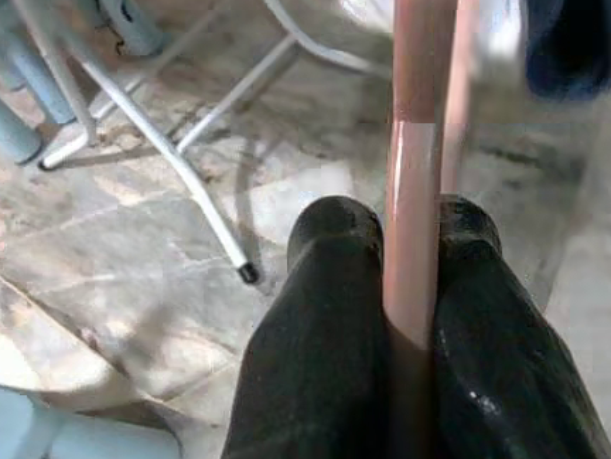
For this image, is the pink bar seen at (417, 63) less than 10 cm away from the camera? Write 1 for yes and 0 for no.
1
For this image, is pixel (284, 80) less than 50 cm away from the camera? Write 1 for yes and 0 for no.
0
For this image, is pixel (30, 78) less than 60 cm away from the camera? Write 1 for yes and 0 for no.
0
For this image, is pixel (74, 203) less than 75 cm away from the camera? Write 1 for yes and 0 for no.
0
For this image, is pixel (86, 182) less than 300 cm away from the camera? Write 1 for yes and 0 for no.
1
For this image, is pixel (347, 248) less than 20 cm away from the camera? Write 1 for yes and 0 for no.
1
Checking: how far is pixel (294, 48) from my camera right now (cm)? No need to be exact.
120
